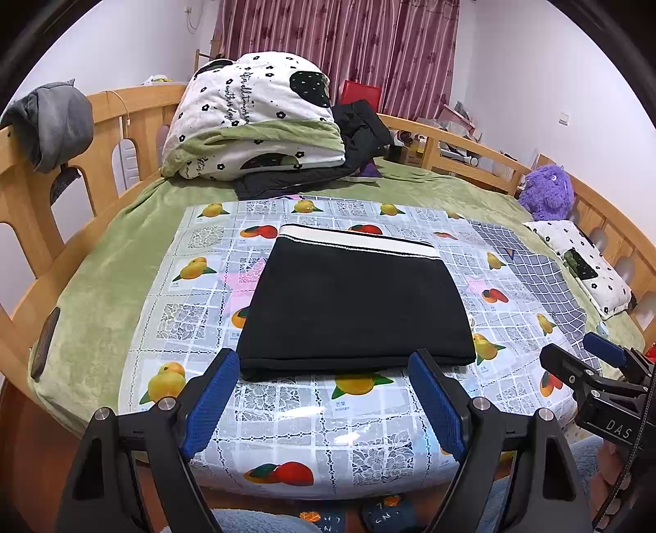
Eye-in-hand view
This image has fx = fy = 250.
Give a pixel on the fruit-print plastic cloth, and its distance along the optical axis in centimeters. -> (369, 422), 26.7 cm
